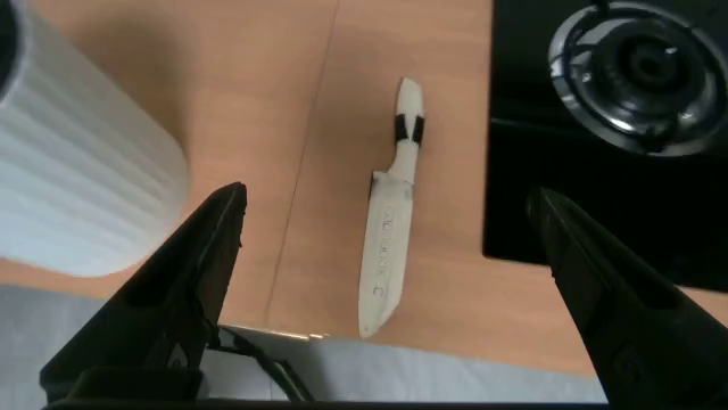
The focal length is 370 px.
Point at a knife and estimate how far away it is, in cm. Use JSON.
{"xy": [393, 182], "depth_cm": 36.9}
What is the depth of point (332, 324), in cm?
34.7
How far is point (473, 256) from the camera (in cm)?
36.6
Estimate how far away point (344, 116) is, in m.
0.403
